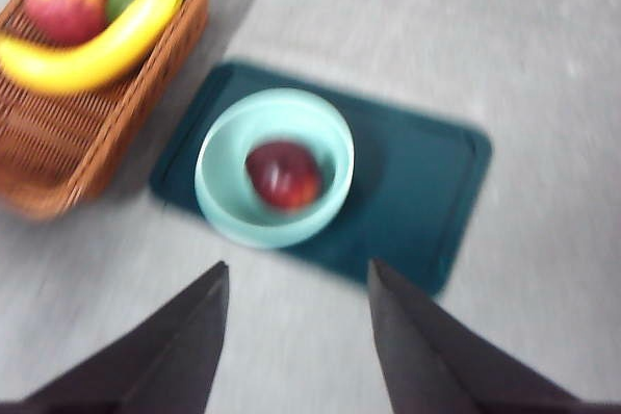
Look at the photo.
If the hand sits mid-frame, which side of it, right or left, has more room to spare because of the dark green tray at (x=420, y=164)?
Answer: Left
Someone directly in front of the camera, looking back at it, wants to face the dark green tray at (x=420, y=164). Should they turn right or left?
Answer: Left
